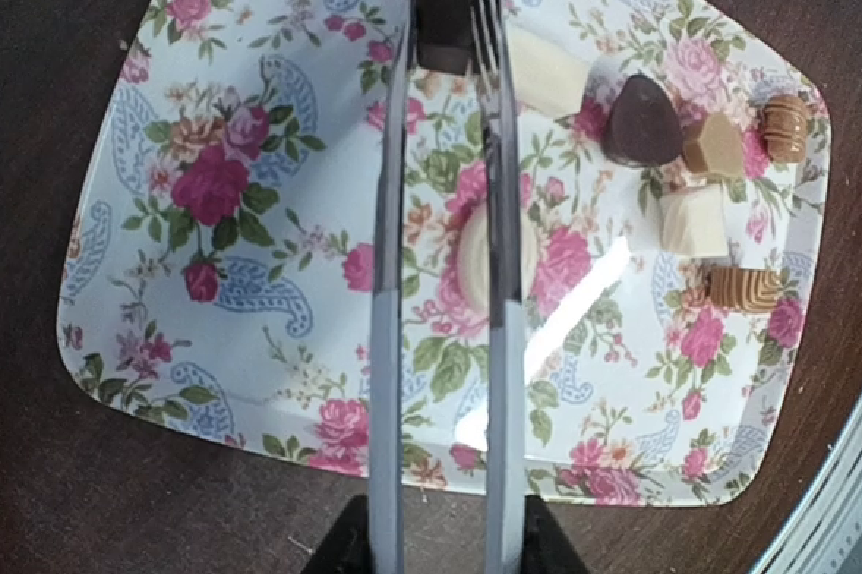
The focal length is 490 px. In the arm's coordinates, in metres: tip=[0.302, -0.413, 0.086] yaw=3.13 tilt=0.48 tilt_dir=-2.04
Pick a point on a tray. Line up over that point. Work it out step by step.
Tray: at (179, 264)
Spot straight below the gripper: (445, 519)
Gap right in the image ≈ -0.073 m
Gap up in the image ≈ 0.052 m
Image right, in the arm's axes = (cos(yaw), sin(yaw)) = (cos(3.13), sin(3.13)) = (-1.000, 0.012)
Image up, in the arm's axes = (-sin(yaw), cos(yaw)) = (-0.012, -1.000)
Move = gap right × image right + gap up × image up = -0.073 × (-1.000, 0.012) + 0.052 × (-0.012, -1.000) = (0.072, -0.053) m
New position = tip + move = (0.302, -0.413) + (0.072, -0.053) = (0.374, -0.466) m
Length of the move = √(0.072² + (-0.053)²) = 0.089 m
Lined up already (within 0.02 m)? 0.089 ≥ 0.02, so no
